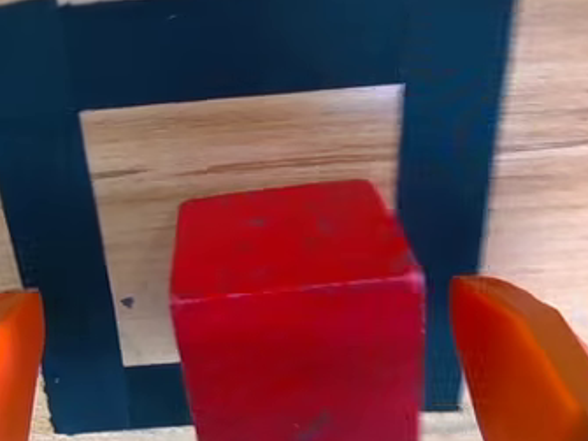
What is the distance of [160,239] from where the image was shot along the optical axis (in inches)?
5.76

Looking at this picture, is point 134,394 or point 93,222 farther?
point 134,394

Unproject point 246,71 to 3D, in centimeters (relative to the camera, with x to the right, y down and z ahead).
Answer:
(-0.9, -2.8, 13.3)

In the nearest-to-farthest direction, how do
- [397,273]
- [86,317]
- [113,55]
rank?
[397,273], [113,55], [86,317]

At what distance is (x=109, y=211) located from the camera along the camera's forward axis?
0.468 feet

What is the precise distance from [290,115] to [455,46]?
0.033 m

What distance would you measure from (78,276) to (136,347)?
0.023 metres

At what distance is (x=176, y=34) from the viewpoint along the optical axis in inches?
5.06

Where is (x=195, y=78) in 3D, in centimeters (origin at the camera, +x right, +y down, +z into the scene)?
(-1.9, -2.7, 13.2)

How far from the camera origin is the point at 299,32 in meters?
0.131

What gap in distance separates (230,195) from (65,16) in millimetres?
47

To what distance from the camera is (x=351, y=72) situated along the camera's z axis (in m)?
0.135

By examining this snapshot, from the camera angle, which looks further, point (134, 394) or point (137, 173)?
point (134, 394)

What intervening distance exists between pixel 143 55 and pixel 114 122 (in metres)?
0.014

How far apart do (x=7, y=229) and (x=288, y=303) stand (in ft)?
0.229

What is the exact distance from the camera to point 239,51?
0.131 meters

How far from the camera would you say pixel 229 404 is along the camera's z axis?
115mm

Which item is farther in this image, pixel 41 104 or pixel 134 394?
pixel 134 394

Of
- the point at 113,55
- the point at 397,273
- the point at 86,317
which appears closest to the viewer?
the point at 397,273

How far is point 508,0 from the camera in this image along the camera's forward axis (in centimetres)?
13.3

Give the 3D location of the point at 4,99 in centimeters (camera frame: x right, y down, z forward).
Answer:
(-5.6, -2.4, 13.0)

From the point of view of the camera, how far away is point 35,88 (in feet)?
0.426

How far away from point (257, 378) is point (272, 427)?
11 millimetres
